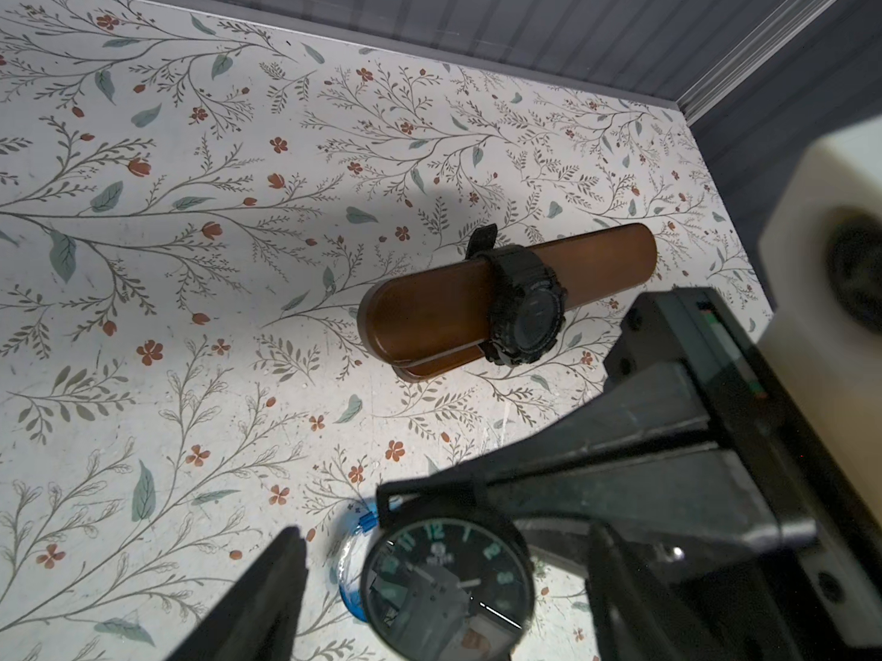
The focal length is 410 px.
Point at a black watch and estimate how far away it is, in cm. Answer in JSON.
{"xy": [525, 310], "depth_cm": 22.8}
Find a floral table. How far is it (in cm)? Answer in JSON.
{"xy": [111, 267], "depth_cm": 30.1}
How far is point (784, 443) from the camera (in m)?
0.103
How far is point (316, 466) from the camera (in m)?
0.312
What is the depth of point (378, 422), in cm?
34.1
